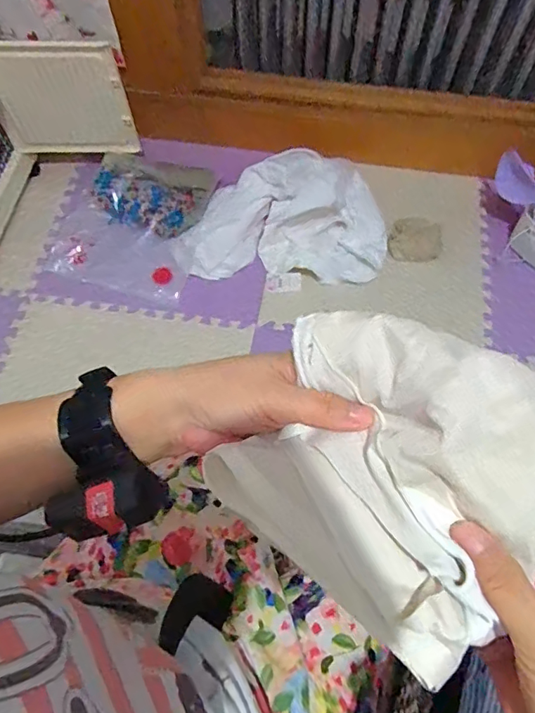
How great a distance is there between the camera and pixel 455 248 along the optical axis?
139.2 cm

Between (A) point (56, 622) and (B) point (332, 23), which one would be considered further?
(B) point (332, 23)

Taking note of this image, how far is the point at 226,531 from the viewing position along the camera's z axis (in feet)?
1.774

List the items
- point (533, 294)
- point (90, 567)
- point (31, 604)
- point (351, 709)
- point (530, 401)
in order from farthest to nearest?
point (533, 294)
point (90, 567)
point (351, 709)
point (31, 604)
point (530, 401)

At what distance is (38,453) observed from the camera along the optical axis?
12.12 inches

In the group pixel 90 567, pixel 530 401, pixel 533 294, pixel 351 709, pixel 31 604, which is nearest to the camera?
pixel 530 401

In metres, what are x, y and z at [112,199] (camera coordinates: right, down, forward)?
(-0.391, -0.396, 1.282)

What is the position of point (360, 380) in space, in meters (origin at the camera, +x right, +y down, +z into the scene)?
(0.053, 0.014, 0.275)

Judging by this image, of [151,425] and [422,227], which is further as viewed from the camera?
[422,227]

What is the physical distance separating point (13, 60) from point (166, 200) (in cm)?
42.3

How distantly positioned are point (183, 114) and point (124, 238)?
0.396m

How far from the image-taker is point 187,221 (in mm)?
1271

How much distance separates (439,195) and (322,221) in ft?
1.275

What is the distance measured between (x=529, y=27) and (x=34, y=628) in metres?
1.488

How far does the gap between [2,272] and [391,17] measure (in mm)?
1183

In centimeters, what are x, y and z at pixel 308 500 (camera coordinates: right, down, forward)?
(2.2, 7.4, 25.0)

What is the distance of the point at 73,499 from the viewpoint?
30.9 centimetres

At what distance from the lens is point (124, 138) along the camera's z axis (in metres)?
1.340

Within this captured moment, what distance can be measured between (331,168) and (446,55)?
419mm

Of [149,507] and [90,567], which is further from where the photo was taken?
[90,567]

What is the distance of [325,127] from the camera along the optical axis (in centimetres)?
145.0

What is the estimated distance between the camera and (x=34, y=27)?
1.177 meters

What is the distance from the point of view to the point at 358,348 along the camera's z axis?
27.5 centimetres
